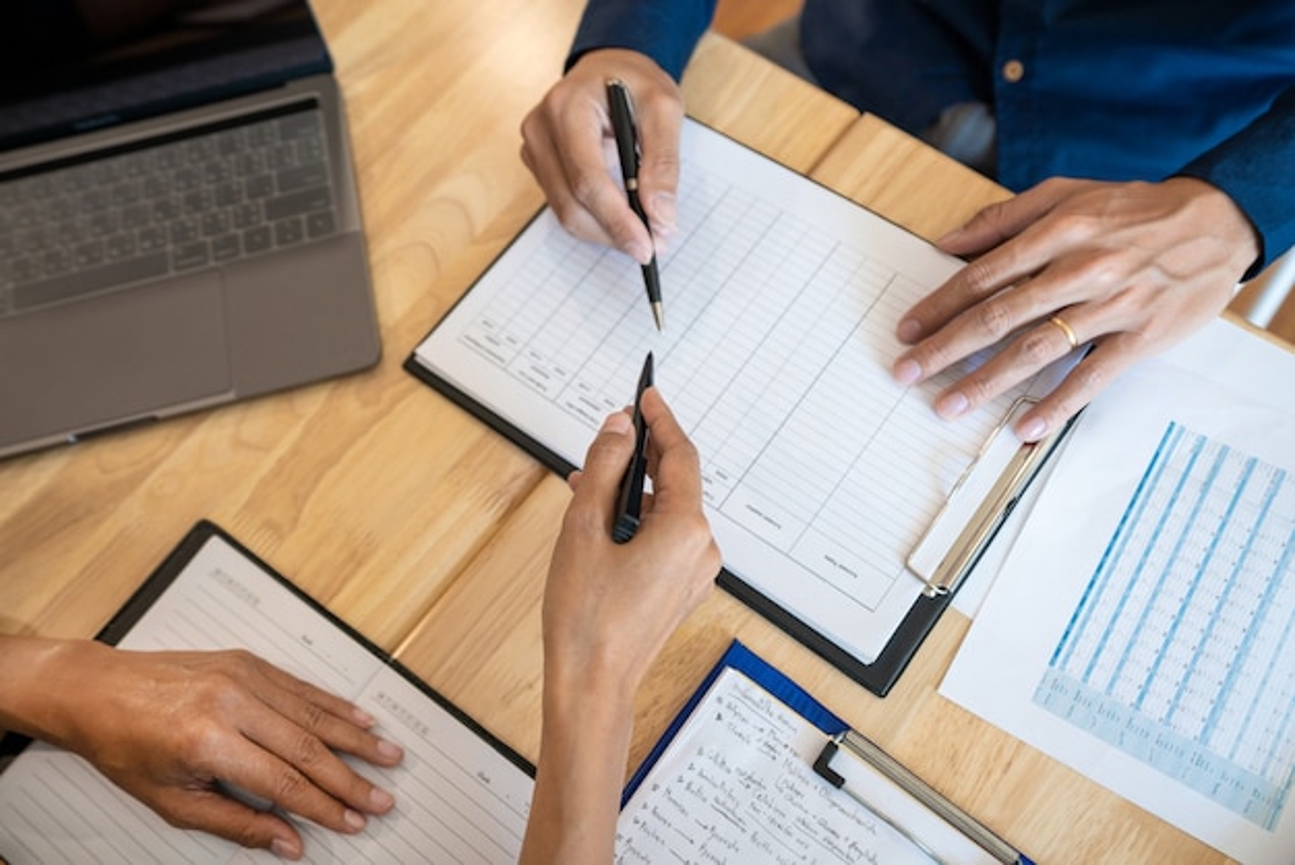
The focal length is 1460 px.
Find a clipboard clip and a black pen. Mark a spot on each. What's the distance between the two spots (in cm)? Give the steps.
Clipboard clip: at (981, 501), depth ~ 75.5 cm
Black pen: at (631, 181), depth ~ 81.8 cm
Difference across the image ~ 25.4 cm
Depth difference = 81.8 - 75.5 = 6.3 cm
Total distance = sqrt(difference across the image**2 + depth difference**2) = sqrt(25.4**2 + 6.3**2) = 26.2 cm
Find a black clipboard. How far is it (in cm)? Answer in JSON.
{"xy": [727, 580], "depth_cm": 75.5}
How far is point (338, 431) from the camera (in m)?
0.820
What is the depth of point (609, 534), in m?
0.685
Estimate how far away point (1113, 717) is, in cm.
71.8
